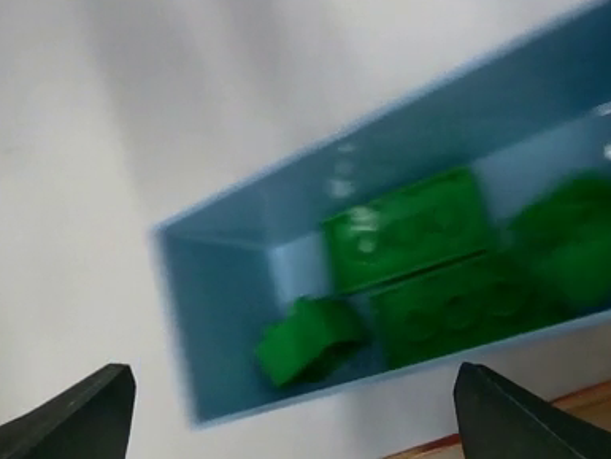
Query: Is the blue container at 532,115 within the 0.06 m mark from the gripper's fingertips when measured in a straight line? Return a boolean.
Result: False
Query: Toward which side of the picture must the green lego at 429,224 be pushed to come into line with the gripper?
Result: Left.
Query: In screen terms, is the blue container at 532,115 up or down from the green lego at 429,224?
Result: Up.
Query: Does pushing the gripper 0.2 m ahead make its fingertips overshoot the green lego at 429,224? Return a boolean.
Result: True
